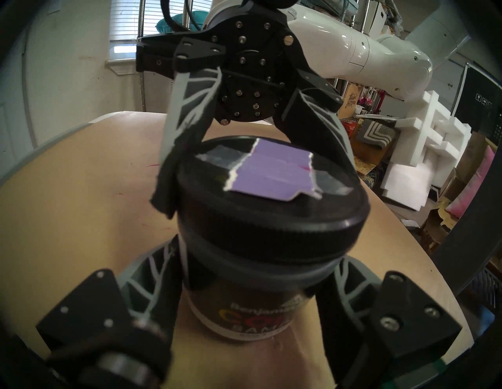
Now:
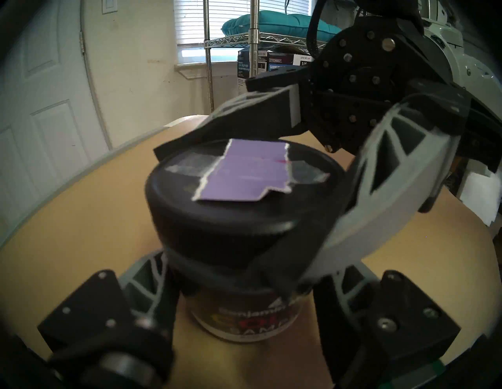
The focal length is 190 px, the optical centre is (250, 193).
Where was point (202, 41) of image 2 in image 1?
[135, 37]
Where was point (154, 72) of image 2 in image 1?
[84, 69]
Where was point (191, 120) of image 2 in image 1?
[118, 115]
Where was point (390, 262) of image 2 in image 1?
hidden
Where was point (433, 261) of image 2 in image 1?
hidden
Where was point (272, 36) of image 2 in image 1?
hidden
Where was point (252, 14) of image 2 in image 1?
[184, 14]
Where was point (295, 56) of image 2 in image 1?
hidden
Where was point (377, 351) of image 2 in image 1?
on the gripper
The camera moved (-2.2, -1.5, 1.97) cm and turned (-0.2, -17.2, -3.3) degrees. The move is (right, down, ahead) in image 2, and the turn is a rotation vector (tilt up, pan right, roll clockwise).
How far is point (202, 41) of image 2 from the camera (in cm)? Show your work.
In image 1: (135, 37)
Lens distortion: too large to triangulate
Estimated depth ~ 88.0 cm
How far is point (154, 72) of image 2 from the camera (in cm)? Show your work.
In image 1: (84, 69)
Lens distortion: too large to triangulate
Estimated depth ~ 80.1 cm
